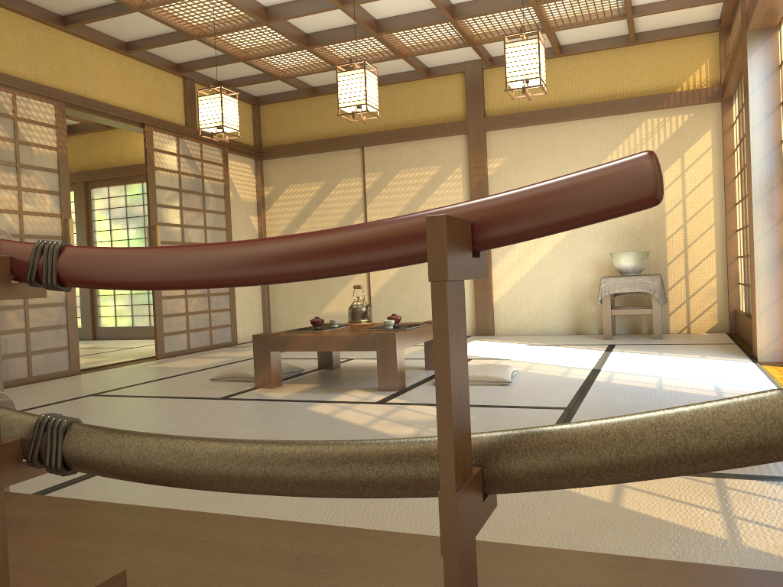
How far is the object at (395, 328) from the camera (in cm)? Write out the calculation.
Opposite edges: (365, 328), (426, 324)
Physical size ≈ 41.2 cm
Size in pixels = sqrt((426 - 365)^2 + (328 - 324)^2) = 61 px
Focal length ≈ 680 px
Distance from the camera = focal length * physical size / size in pixels = 680 * 41.2 / 61 = 459.3 cm
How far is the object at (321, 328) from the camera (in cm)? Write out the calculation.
Opposite edges: (285, 331), (349, 326)
Physical size ≈ 44.4 cm
Size in pixels = sqrt((349 - 285)^2 + (331 - 326)^2) = 64 px
Distance from the camera = focal length * physical size / size in pixels = 680 * 44.4 / 64 = 471.8 cm
